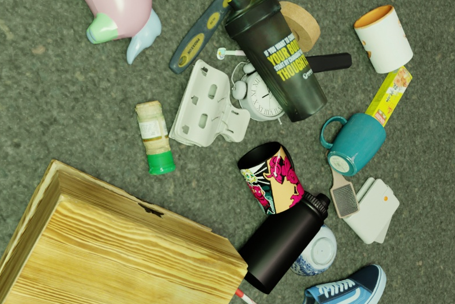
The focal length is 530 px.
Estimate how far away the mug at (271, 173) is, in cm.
92.8
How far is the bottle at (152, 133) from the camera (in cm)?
81.5
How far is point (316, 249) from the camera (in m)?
0.984
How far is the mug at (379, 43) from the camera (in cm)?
103.6
